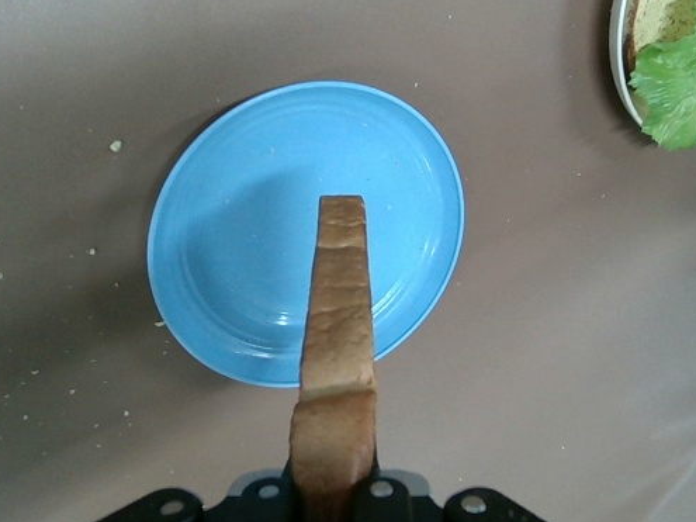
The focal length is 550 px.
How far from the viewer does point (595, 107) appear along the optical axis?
397mm

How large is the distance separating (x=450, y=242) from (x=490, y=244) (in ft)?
0.18

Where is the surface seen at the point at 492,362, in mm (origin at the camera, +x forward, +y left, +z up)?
(468, -125, -87)

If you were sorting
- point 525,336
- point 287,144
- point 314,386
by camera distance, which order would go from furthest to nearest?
point 525,336
point 287,144
point 314,386

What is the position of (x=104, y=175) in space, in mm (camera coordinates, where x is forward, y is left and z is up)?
(291, 128, 45)

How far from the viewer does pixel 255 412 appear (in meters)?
0.39

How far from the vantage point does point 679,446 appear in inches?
26.06

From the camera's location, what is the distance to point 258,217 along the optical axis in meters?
0.33

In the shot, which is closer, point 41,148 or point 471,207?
point 41,148

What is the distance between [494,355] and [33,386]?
0.34m

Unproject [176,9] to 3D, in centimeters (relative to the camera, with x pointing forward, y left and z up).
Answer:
(27.0, 8.6, 12.6)

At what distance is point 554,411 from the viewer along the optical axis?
0.53 meters

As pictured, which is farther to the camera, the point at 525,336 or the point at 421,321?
the point at 525,336

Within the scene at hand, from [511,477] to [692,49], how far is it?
417 mm

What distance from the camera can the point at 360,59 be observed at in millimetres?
316

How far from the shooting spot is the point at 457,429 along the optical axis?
48.6 cm

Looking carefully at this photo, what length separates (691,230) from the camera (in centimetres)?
50.0

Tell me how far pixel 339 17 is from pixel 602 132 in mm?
233

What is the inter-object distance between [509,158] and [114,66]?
26.1 cm

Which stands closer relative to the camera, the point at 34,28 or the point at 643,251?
the point at 34,28

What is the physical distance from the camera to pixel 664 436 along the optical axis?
636 millimetres

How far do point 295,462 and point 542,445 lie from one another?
0.49m

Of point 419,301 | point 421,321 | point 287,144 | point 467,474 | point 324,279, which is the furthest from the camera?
point 467,474
